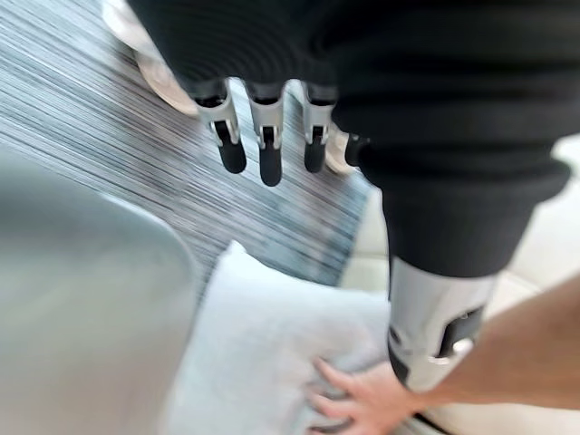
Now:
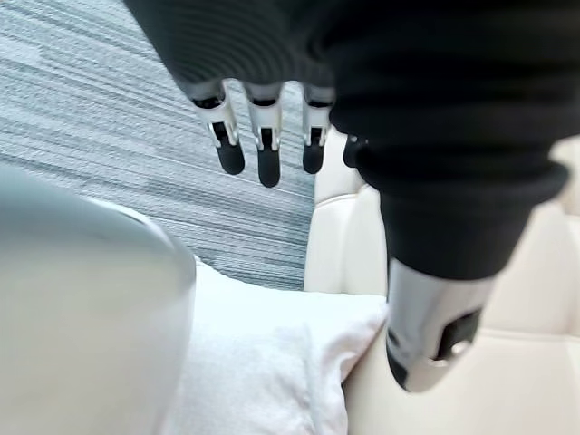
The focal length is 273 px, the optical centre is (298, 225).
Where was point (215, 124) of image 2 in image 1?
on the gripper
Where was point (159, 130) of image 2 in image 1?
hidden
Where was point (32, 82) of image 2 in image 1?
hidden
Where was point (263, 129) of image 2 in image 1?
on the gripper
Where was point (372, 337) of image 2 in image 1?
hidden
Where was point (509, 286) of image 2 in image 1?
[550, 257]
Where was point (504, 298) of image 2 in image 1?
[544, 264]
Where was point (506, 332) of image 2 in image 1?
[541, 290]
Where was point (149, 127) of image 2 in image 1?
hidden
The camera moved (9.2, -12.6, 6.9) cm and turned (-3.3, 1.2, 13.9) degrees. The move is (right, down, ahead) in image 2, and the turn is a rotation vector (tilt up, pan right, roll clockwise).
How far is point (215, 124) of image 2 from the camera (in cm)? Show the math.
In image 1: it moves with the camera, so can't triangulate
Estimated depth ≈ 14.2 cm
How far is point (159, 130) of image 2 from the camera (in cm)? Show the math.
In image 1: hidden, so can't triangulate
Estimated depth ≈ 56.2 cm
